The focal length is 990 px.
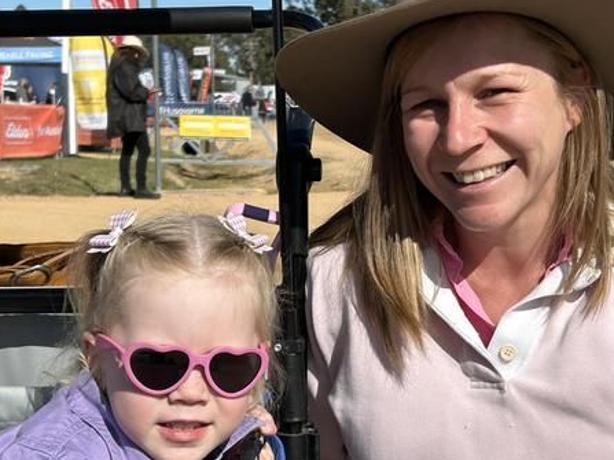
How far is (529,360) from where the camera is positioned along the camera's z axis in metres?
1.62

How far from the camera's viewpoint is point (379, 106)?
182 centimetres

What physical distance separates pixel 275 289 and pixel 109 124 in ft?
33.6

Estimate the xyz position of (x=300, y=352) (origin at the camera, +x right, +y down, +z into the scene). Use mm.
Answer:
(-12, 208, 1675)

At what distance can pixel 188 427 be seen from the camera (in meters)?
1.52

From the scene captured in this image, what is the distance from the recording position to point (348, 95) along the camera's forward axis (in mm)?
1897

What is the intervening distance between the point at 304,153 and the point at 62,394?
22.9 inches

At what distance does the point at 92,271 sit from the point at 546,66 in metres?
0.83

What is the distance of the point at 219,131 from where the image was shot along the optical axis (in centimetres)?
1308

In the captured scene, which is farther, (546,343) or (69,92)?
(69,92)

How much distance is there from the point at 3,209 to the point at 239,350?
392 inches

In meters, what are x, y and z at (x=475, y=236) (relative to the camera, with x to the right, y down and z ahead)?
(0.30, 0.01, 1.74)

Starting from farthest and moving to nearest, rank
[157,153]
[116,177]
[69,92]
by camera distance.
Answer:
1. [69,92]
2. [116,177]
3. [157,153]

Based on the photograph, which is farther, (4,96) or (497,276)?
(4,96)

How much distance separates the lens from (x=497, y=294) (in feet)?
5.71

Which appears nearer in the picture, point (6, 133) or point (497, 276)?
point (497, 276)

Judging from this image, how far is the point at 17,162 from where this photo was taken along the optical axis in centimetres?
1644

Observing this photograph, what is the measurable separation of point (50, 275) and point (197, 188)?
1114 centimetres

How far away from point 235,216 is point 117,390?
0.39m

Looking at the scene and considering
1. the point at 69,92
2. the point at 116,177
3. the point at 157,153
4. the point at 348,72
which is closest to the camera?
the point at 348,72

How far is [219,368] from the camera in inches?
59.5

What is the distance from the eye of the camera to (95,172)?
15.1m

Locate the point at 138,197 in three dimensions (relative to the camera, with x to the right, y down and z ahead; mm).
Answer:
(-1964, -383, 11573)
